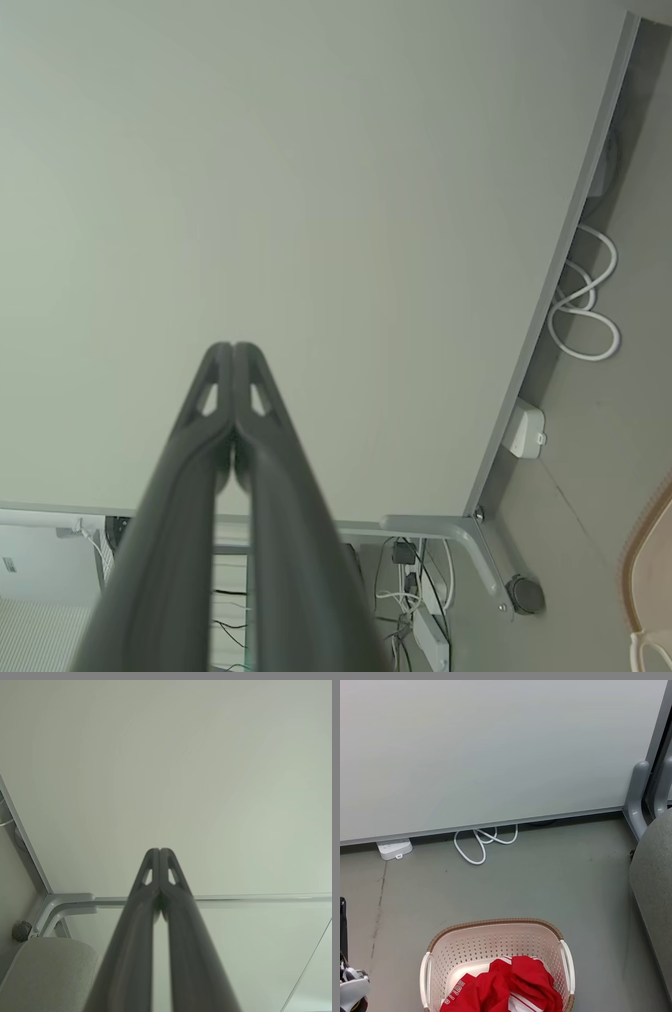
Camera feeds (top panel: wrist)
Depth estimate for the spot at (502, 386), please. I'd estimate 0.864 meters.
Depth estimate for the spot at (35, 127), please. I'd estimate 0.533 meters.
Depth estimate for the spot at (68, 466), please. I'd estimate 0.826 meters.
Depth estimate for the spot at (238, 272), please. I'd estimate 0.685 meters.
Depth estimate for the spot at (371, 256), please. I'd estimate 0.706 meters.
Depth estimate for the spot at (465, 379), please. I'd estimate 0.845 meters.
